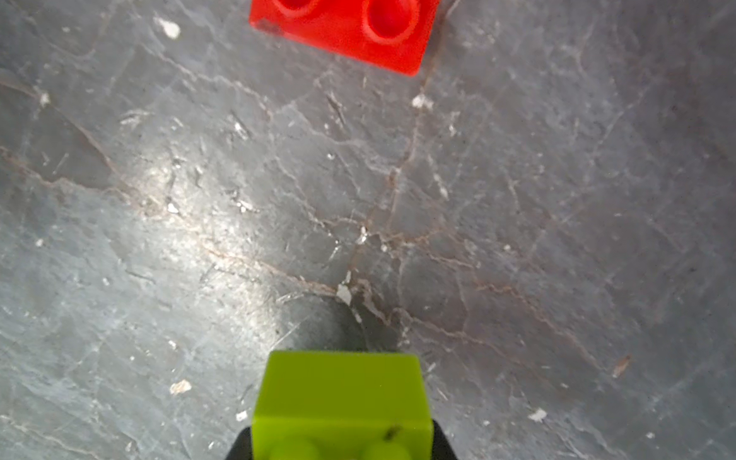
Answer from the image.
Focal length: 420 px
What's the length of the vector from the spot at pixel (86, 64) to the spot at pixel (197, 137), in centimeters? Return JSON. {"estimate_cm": 2.9}
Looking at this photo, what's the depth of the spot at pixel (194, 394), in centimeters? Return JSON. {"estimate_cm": 11.8}
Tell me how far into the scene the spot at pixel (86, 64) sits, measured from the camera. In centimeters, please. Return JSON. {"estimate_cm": 9.1}
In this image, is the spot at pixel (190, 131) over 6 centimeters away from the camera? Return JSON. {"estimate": true}
